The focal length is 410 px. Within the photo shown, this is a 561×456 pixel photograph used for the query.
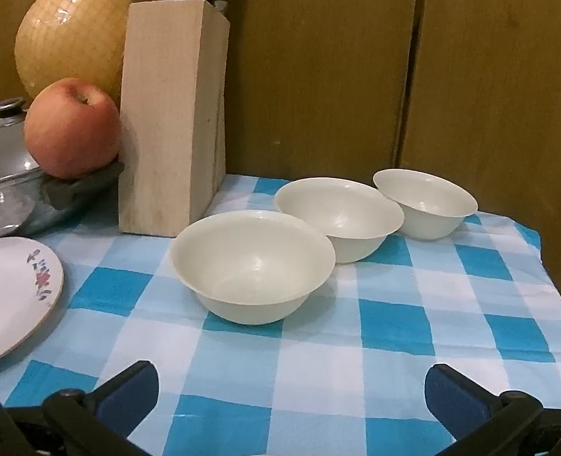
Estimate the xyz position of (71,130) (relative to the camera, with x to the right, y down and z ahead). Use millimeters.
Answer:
(-154, -75, 269)

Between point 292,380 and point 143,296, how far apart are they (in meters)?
0.13

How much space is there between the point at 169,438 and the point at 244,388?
2.23 inches

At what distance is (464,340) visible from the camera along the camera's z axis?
0.918 feet

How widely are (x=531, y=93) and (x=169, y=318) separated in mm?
464

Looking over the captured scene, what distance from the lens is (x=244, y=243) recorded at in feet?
1.06

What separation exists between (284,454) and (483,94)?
1.417 ft

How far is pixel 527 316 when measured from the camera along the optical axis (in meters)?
0.31

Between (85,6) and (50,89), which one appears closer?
(50,89)

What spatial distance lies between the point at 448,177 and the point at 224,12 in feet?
1.07

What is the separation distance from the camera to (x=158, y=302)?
0.29 metres

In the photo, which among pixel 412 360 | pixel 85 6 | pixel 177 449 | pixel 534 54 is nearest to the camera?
pixel 177 449

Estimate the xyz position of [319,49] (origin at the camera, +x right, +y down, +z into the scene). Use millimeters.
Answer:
(43, -204, 433)

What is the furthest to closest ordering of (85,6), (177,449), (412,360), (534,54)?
(534,54)
(85,6)
(412,360)
(177,449)

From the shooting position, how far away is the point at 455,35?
39.6cm

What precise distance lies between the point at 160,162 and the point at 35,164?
117 millimetres

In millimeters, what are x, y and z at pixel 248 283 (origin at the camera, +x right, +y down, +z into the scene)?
(-25, 42, 313)

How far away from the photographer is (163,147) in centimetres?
34.6

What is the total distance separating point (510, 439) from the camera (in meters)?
0.06

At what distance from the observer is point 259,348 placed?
0.26 meters

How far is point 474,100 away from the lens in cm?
42.8

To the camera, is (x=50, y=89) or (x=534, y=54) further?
(x=534, y=54)
